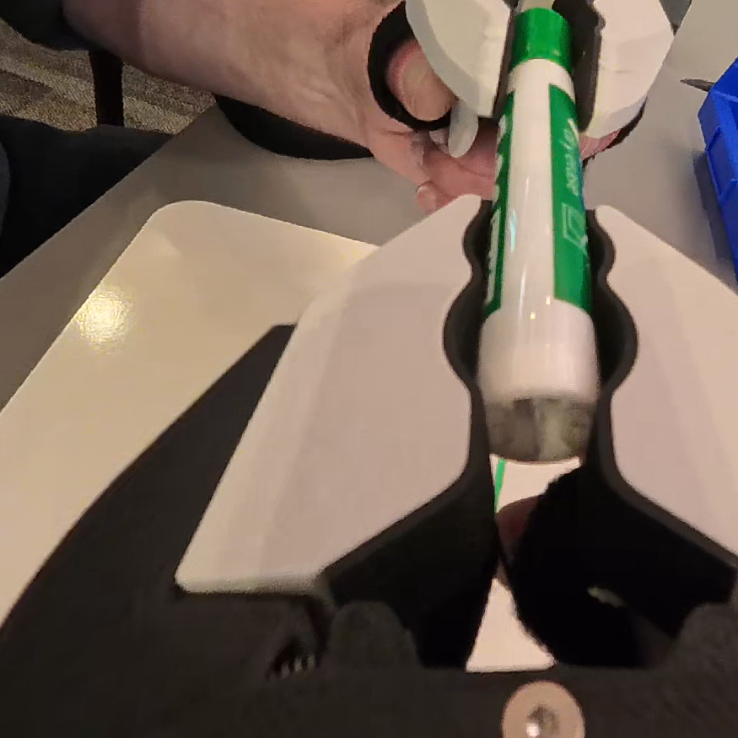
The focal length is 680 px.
| the white whiteboard at column 130, row 321 depth value | 0.321 m |
| which nearer point column 399, row 717 or point column 78, row 546 | Point column 399, row 717 |
| estimated depth of the white barrel at column 537, row 321 | 0.091 m |
| point-to-point distance the white whiteboard at column 130, row 321–the white barrel at column 537, row 321 | 0.258 m |
| distance from camera to point column 636, row 330 | 0.089 m |
| depth margin point column 115, row 93 over point column 259, row 346 | 0.755 m |
| distance from camera to point column 697, row 473 | 0.070 m |
| point column 672, row 348 observed depth | 0.085 m |
